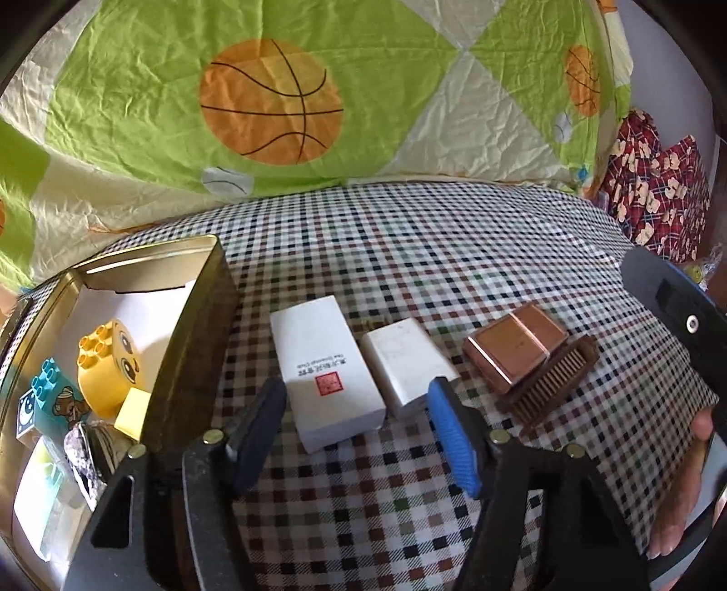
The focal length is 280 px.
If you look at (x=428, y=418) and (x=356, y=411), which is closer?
(x=356, y=411)

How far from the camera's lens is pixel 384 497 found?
10.7 cm

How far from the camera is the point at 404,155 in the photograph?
12.39 inches

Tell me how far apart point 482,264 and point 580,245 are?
0.636 feet

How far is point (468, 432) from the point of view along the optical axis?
7.6cm

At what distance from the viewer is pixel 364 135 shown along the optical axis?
280 mm

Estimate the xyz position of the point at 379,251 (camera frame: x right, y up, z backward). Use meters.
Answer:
(0.021, 0.053, -0.243)

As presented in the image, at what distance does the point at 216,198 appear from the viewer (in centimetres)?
30.2

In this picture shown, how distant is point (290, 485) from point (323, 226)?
233 mm

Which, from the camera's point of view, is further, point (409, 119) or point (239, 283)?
point (409, 119)

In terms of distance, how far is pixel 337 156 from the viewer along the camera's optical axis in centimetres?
29.3

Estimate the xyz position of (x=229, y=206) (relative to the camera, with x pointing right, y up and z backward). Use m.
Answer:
(-0.165, 0.137, -0.320)

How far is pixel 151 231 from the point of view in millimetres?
286

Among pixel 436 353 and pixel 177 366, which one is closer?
pixel 177 366

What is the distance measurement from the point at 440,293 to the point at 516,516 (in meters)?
0.176

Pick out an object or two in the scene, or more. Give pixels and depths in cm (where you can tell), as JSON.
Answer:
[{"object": "smaller white box", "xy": [404, 363], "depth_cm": 13.6}, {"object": "blue block", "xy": [49, 400]}, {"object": "flat copper box", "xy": [515, 347], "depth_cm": 14.5}, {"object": "brown comb", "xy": [552, 384], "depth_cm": 13.1}, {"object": "yellow toy block", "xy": [107, 368]}, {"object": "tall white box", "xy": [325, 363], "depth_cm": 13.0}]

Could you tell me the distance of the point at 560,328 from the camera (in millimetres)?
155

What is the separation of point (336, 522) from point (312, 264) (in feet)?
0.620
